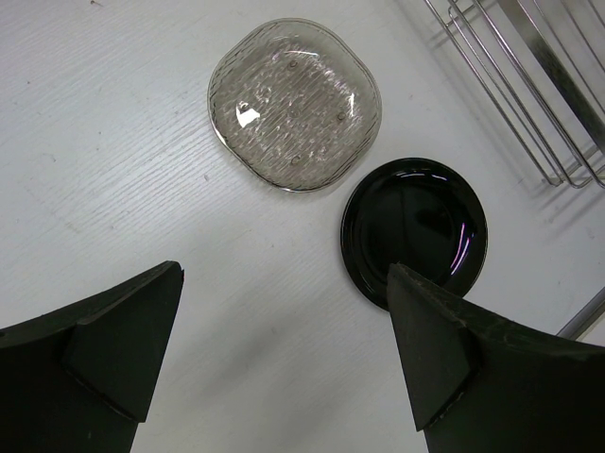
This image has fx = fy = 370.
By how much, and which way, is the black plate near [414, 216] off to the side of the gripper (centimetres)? Best guess: 11.9 cm right.
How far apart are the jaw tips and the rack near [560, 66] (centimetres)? The fingertips are 27.3 cm from the rack near [560, 66].
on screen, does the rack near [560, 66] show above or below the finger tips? The rack near [560, 66] appears above the finger tips in the picture.
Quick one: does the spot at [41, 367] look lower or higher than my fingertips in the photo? In the photo, the spot at [41, 367] appears lower than the fingertips.
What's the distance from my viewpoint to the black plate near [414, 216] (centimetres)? The black plate near [414, 216] sits about 35.6 cm away.
